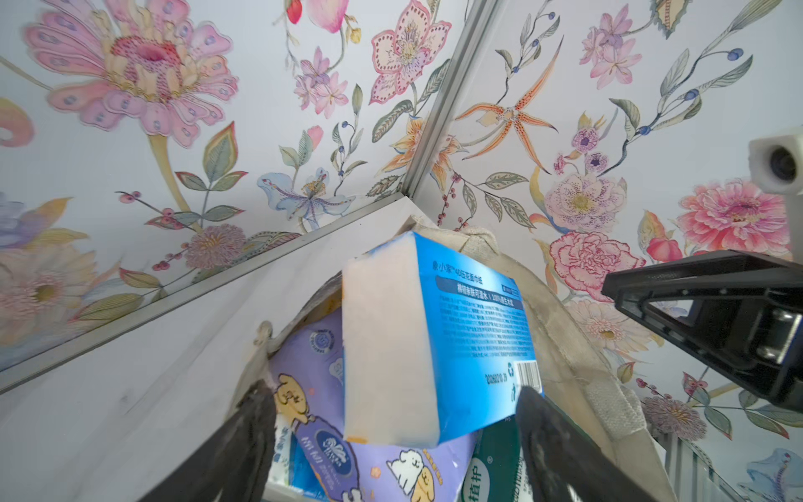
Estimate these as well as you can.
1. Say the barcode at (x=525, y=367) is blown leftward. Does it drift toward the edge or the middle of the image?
the middle
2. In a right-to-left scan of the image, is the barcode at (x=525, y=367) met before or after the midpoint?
before
